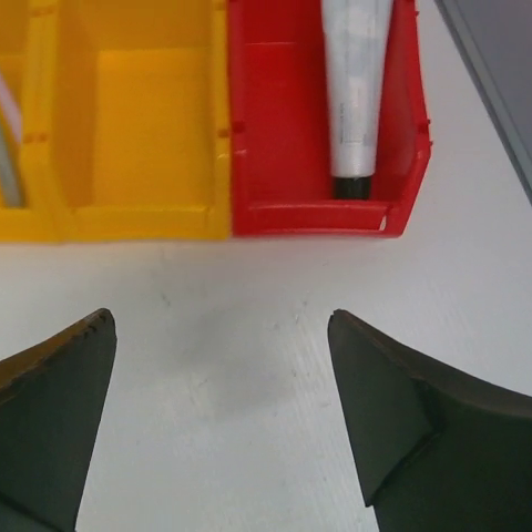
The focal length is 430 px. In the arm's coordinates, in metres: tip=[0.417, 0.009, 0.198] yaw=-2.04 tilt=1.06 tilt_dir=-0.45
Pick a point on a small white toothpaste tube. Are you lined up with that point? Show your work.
Small white toothpaste tube: at (356, 24)
Going straight down, the gripper lands at: (233, 333)
Error right in the picture ≈ 0.085 m
Error up in the picture ≈ 0.202 m
Picture right, in the arm's axes = (cos(yaw), sin(yaw)) = (cos(-2.04), sin(-2.04)) = (-0.452, -0.892)
Picture up, in the arm's axes = (-sin(yaw), cos(yaw)) = (0.892, -0.452)
Move = error right × picture right + error up × picture up = 0.085 × (-0.452, -0.892) + 0.202 × (0.892, -0.452) = (0.142, -0.167) m
Target = tip + move = (0.417, 0.009) + (0.142, -0.167) = (0.559, -0.158) m
Distance to move = √(0.142² + (-0.167)²) = 0.219 m
Lined up (within 0.02 m)? 0.219 ≥ 0.02, so no
